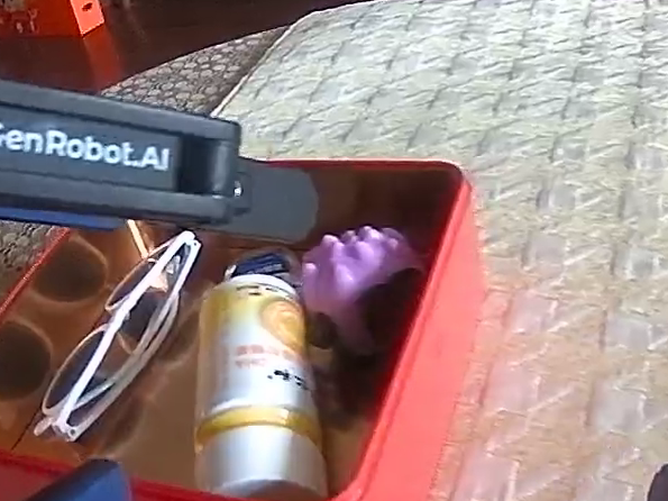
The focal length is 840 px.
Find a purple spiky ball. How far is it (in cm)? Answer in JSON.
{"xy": [357, 266], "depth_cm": 32.9}
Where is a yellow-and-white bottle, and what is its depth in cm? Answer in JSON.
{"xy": [258, 382], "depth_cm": 28.9}
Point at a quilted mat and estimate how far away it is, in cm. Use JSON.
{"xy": [637, 138], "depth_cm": 46.3}
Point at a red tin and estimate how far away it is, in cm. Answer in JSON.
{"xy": [410, 398], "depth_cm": 27.2}
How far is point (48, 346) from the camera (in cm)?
36.9
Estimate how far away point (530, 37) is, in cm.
58.1
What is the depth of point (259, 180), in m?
0.200
